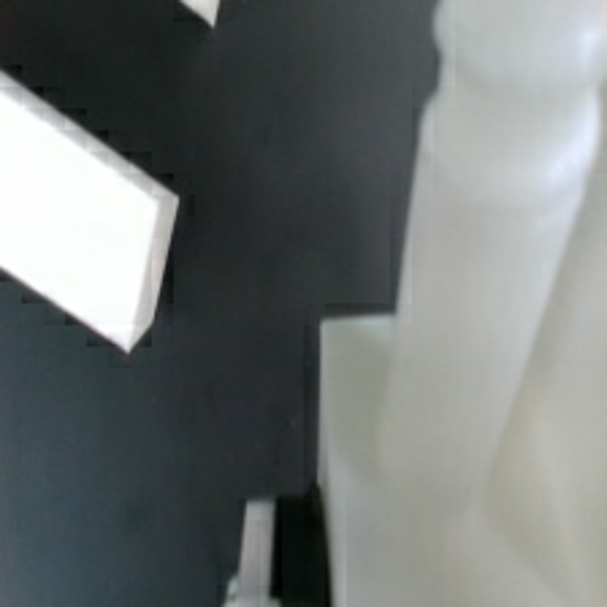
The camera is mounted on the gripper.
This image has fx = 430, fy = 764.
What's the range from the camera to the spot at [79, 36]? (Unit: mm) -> It's 165 mm away.
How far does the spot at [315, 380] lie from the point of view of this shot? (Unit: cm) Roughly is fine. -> About 18 cm from the camera.
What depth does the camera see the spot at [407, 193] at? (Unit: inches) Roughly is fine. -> 7 in or so.
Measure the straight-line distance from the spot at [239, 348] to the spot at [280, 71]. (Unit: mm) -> About 66 mm apart.
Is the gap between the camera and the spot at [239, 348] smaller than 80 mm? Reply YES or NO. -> NO
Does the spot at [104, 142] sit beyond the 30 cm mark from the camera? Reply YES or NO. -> NO
